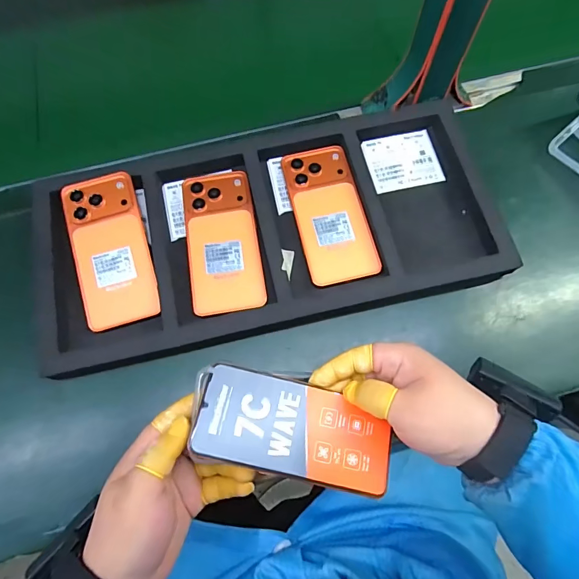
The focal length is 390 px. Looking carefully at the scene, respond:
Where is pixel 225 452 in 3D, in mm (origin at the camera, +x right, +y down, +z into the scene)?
(-50, 127, 306)

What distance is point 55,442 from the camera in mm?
387

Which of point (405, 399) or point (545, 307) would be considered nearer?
point (405, 399)

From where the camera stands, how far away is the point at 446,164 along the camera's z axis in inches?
18.18

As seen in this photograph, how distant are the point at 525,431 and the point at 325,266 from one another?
22.4 centimetres

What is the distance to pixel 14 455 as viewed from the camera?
378 millimetres

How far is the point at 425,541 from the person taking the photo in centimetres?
40.4

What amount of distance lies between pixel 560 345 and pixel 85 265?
0.499 metres

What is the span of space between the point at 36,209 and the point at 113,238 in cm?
9.1

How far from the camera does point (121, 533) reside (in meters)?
0.269

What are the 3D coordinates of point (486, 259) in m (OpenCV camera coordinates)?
(0.203, -0.031, 0.405)

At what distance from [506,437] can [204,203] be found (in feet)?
1.179

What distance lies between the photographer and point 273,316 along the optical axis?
1.297 ft

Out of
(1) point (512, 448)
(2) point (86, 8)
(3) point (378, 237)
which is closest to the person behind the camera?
(1) point (512, 448)

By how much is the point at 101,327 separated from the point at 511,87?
0.582 m

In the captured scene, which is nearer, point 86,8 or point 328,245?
point 328,245

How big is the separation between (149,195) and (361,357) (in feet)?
0.955

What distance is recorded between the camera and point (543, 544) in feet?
0.913

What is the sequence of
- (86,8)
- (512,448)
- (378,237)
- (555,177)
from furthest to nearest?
(86,8) → (555,177) → (378,237) → (512,448)

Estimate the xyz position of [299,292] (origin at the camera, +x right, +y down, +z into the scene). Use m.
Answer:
(0.010, 0.003, 0.404)

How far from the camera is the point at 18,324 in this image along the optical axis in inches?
15.70

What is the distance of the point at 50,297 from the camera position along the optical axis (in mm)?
398
